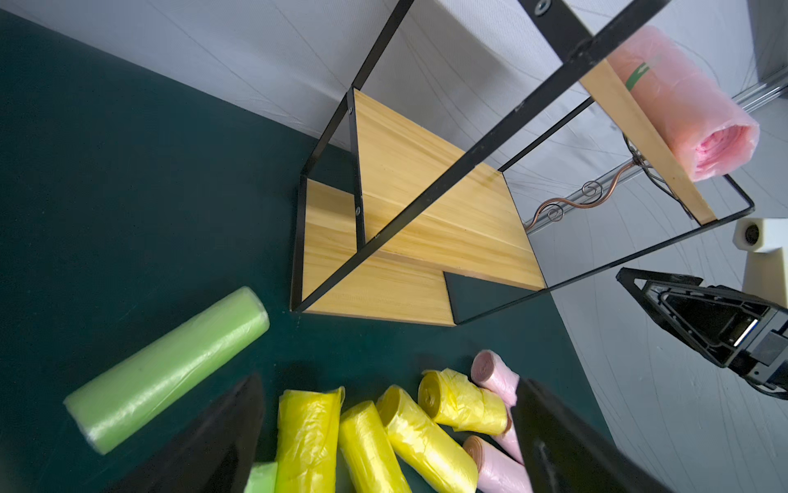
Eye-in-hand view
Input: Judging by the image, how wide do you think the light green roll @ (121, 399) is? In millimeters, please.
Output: About 46 millimeters.
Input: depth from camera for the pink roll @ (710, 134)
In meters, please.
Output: About 0.201 meters.
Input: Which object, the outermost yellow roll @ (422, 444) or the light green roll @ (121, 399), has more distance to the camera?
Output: The outermost yellow roll.
